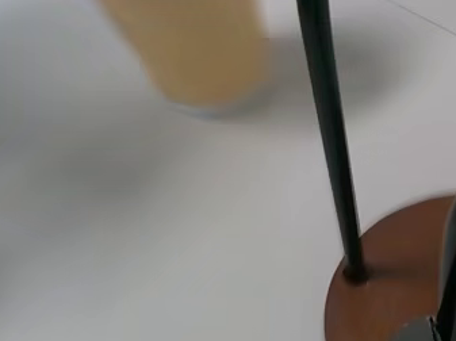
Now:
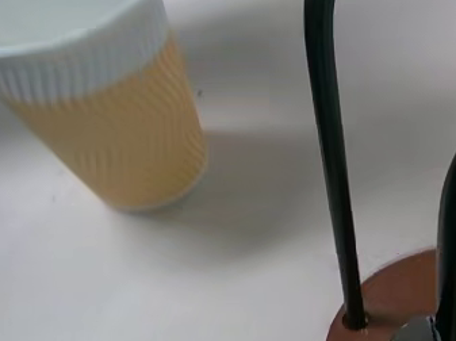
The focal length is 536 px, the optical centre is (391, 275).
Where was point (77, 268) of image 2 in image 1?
out of view
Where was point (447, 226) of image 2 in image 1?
on the gripper
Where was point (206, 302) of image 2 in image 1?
out of view
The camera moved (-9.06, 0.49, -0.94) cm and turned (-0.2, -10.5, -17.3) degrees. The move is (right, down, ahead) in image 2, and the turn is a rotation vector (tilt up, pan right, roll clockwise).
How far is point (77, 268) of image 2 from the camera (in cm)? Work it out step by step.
Match in image 1: out of view, so can't triangulate
Depth ≈ 22.5 cm
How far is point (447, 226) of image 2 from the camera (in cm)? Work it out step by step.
Match in image 1: it moves with the camera, so can't triangulate
Depth ≈ 7.4 cm
